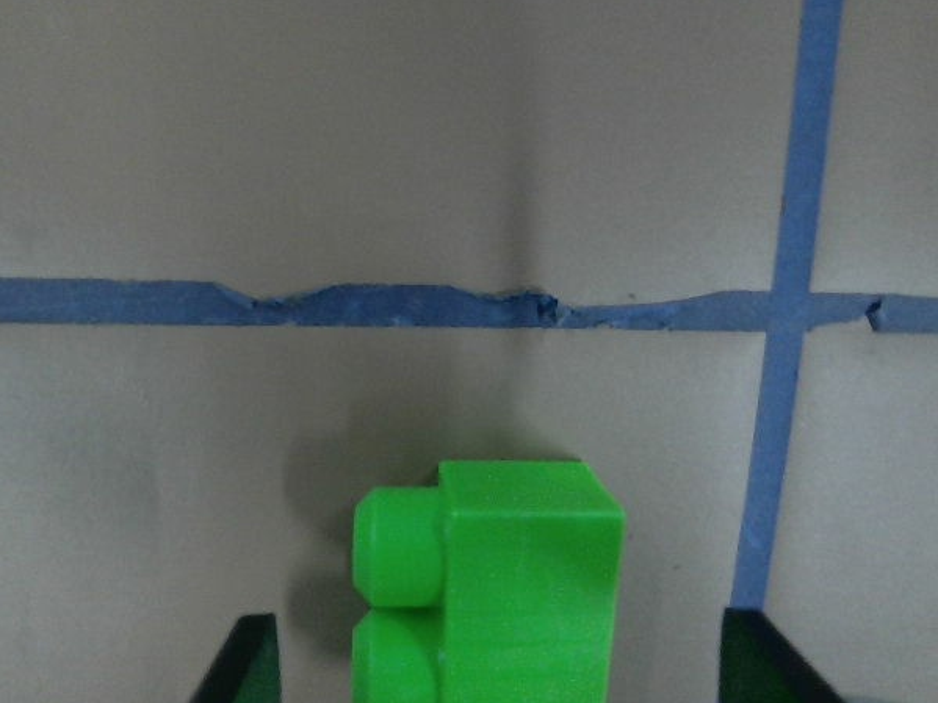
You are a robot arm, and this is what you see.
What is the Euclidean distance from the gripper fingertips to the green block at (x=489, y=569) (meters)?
About 0.017 meters.
